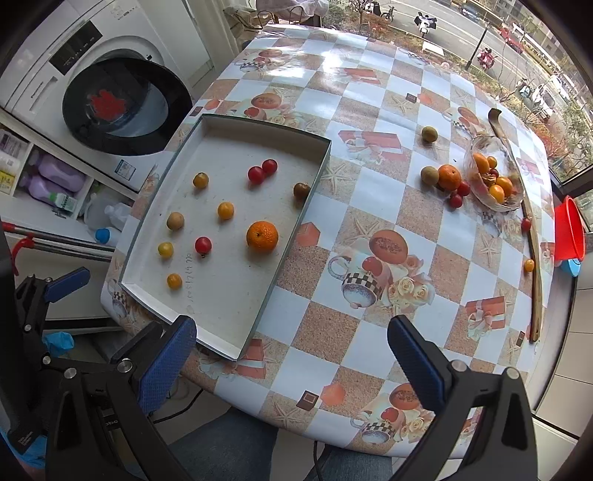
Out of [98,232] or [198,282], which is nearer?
[198,282]

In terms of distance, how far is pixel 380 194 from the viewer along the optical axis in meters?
0.278

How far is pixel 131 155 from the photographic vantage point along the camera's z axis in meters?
0.702

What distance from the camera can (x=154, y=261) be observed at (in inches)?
11.48

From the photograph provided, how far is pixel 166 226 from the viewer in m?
0.298

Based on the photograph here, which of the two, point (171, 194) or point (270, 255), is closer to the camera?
point (270, 255)

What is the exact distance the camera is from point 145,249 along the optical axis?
0.295 m

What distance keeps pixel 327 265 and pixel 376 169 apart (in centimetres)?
15.1

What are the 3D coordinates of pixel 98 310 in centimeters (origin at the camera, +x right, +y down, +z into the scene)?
(-76.6, 23.1, 64.3)

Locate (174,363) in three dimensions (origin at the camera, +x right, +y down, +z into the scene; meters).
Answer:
(-0.051, 0.049, 0.082)

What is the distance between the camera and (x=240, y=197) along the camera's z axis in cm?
29.1

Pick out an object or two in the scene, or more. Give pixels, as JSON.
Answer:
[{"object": "tipped glass bowl", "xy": [513, 202]}]

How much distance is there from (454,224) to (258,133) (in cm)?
31.3

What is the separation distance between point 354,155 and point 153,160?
102.4 cm

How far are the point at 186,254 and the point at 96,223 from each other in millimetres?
835

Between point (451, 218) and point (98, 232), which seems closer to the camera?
point (451, 218)

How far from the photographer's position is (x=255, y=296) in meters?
0.270

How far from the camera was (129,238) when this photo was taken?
30.9cm
